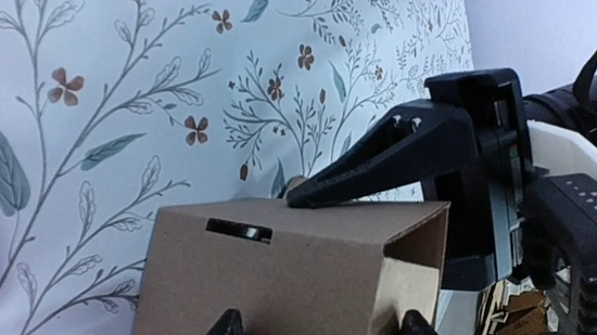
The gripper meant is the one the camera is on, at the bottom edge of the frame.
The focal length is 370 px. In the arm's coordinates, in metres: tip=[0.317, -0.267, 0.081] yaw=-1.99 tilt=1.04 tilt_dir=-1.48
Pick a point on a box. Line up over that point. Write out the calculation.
Box: at (322, 282)
Where the gripper would land: (322, 329)
Gap right in the image ≈ -0.004 m
Gap up in the image ≈ 0.017 m
Image right, in the arm's axes = (cos(yaw), sin(yaw)) = (cos(-1.99), sin(-1.99)) = (-0.407, -0.913)
Image up, in the arm's axes = (-sin(yaw), cos(yaw)) = (0.913, -0.407)
Move = gap right × image right + gap up × image up = -0.004 × (-0.407, -0.913) + 0.017 × (0.913, -0.407) = (0.017, -0.003) m
Target = tip + move = (0.317, -0.267) + (0.017, -0.003) = (0.334, -0.270) m
Distance to move = √(0.017² + (-0.003)²) = 0.017 m
Lined up already (within 0.02 m)? 0.017 < 0.02, so yes
